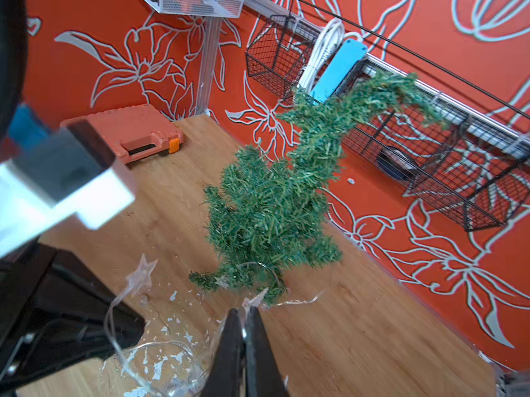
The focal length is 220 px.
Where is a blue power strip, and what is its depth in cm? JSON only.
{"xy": [351, 51], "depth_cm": 46.6}
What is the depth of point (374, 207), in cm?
63.8
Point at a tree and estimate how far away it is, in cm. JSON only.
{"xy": [267, 203], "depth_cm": 27.6}
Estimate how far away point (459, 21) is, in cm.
40.6
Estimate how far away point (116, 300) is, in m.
0.16
